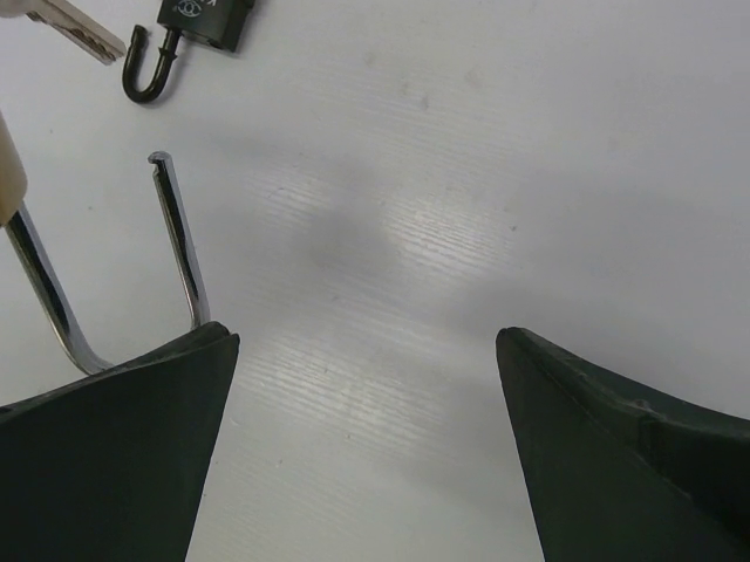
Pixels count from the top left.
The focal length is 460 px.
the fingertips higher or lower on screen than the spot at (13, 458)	Higher
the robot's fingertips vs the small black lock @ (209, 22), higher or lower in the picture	Lower
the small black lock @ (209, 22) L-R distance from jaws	Left: 10 cm
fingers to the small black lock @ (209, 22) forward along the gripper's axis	23 cm
